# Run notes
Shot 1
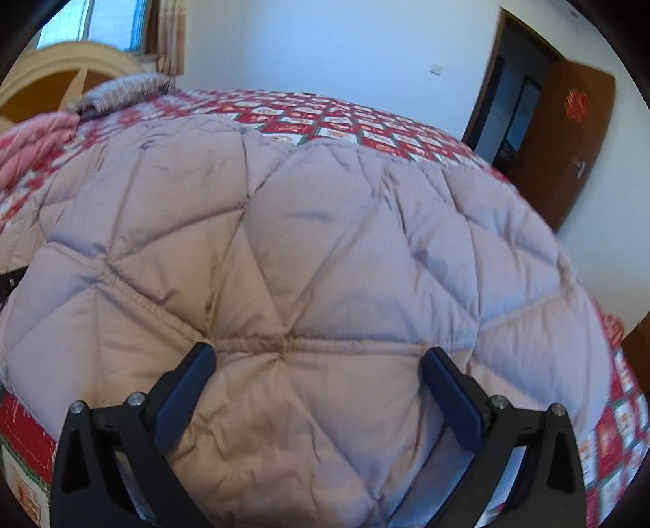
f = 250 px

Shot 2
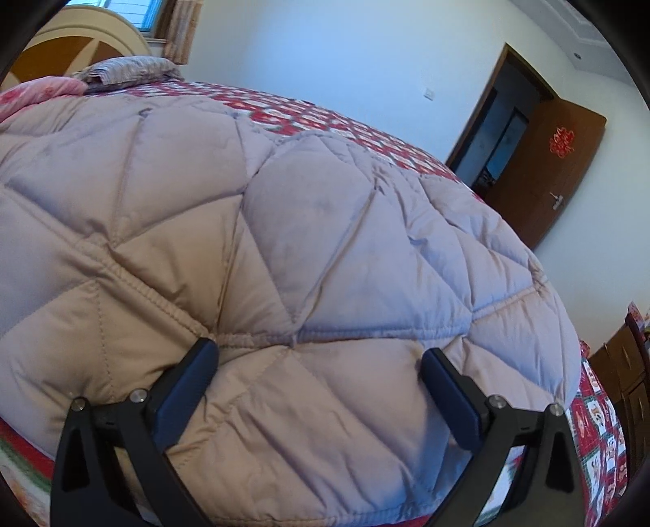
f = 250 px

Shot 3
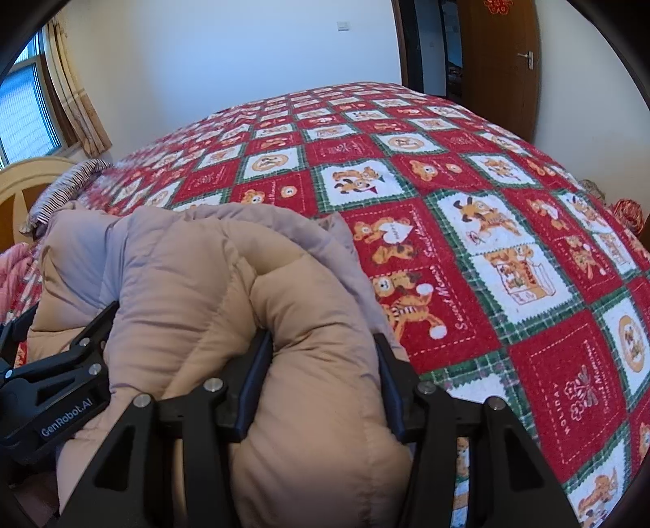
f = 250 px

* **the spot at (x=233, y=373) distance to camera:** 79 mm
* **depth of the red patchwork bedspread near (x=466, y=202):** 194 mm
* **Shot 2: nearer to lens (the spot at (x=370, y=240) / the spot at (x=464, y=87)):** The spot at (x=370, y=240)
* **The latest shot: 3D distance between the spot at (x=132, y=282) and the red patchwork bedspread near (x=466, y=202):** 257 mm
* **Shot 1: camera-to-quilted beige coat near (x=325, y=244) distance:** 121 mm
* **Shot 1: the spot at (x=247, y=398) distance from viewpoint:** 85 mm
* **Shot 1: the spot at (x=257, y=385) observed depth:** 90 mm
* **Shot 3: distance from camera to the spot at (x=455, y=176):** 226 mm
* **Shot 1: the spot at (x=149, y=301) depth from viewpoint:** 99 mm
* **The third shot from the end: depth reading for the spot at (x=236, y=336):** 104 mm
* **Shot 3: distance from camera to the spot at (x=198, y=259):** 105 mm
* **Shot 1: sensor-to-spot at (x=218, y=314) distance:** 109 mm
